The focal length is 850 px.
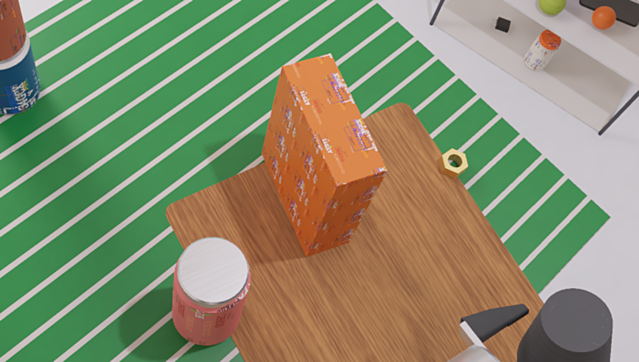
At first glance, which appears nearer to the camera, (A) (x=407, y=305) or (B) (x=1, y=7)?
(B) (x=1, y=7)

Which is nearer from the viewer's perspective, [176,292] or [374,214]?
[176,292]

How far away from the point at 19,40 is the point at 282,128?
1.033ft

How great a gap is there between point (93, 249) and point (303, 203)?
25.7 cm

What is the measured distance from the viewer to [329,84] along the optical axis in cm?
91.6

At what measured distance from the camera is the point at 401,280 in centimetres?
105.5

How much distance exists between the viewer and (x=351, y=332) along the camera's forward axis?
1.01m

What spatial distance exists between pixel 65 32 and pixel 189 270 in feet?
1.47

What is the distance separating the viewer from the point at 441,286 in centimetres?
106.0

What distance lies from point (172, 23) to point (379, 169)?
0.44 metres

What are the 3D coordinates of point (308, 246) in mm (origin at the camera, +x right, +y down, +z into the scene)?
(-13, 80, 1023)

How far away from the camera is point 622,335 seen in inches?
79.01

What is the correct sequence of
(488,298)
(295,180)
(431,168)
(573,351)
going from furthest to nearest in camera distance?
(431,168) → (488,298) → (295,180) → (573,351)

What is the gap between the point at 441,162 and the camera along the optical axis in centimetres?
113.0

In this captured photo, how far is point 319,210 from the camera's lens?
3.084 ft

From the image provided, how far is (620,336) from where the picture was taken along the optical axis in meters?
2.00

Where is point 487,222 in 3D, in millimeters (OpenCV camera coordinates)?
(220, 55, 1111)
